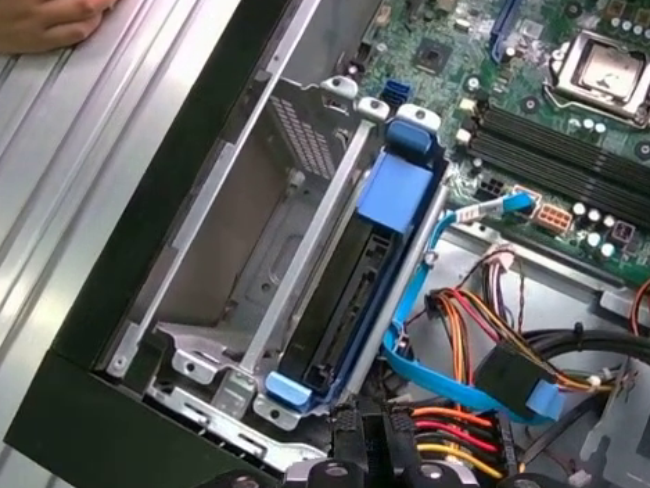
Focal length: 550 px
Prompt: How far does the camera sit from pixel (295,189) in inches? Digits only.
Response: 14.8

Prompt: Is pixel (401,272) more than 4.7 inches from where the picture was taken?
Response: yes

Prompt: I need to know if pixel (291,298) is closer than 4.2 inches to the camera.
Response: no

